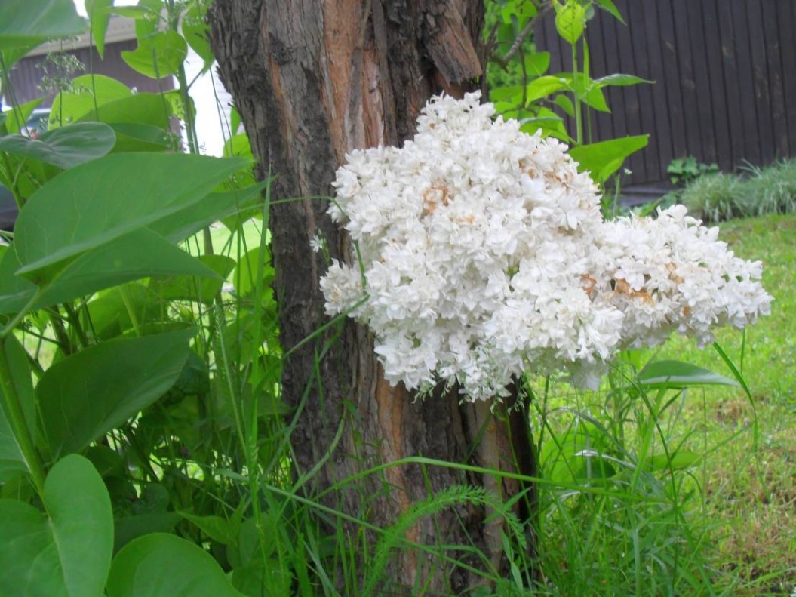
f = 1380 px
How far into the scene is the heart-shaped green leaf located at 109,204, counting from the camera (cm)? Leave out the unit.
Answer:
57.8
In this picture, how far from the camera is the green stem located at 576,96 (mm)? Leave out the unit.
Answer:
912
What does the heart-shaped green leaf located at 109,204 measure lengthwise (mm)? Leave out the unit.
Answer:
102
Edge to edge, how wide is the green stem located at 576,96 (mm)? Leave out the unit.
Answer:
4
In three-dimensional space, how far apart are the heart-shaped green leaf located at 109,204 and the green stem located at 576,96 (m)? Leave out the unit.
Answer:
0.415
